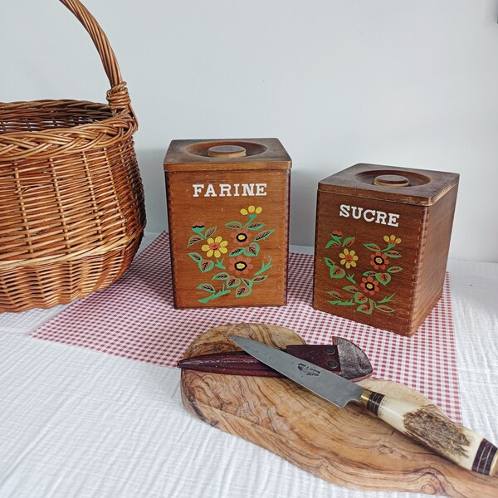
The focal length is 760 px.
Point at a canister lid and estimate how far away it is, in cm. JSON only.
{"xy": [391, 183], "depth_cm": 78.4}
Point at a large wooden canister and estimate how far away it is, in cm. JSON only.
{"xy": [383, 245], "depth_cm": 77.8}
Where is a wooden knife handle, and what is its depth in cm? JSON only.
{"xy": [435, 432], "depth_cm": 61.2}
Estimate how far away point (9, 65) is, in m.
1.056
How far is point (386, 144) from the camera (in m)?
0.951
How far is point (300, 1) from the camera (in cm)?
91.6
